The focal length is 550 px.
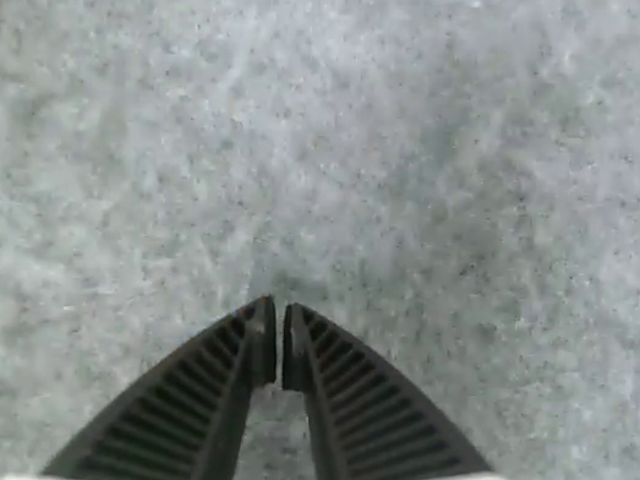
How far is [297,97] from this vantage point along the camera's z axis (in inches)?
5.74

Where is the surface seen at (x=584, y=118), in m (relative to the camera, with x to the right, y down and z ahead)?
(0.079, -0.036, 0.168)

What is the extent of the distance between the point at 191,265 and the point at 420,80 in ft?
0.266

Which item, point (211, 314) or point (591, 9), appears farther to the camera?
point (591, 9)

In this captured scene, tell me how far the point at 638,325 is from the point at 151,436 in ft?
0.475

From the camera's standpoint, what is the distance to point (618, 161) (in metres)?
0.170

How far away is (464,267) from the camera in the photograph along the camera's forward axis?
15.4cm

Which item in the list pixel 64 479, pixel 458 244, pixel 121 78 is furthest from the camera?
pixel 458 244

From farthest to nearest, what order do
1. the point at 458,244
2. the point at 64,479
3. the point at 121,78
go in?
the point at 458,244, the point at 121,78, the point at 64,479

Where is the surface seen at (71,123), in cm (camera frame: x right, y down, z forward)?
(-5.9, -2.8, 13.0)

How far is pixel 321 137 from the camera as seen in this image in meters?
0.147

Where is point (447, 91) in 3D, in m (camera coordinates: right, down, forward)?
(0.036, -0.042, 0.158)

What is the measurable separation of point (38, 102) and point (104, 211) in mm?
30

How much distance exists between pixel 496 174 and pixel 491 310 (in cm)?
3.8

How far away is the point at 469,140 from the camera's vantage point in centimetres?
15.8

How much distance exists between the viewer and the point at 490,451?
15.2 centimetres

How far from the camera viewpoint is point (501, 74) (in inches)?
6.39

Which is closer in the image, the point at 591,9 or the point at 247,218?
the point at 247,218

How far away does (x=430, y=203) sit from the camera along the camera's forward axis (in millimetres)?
153

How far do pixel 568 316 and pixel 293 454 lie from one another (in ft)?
0.284

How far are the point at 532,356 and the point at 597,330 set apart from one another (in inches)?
0.89

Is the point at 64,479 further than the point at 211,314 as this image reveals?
No

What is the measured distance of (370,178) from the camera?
149 millimetres
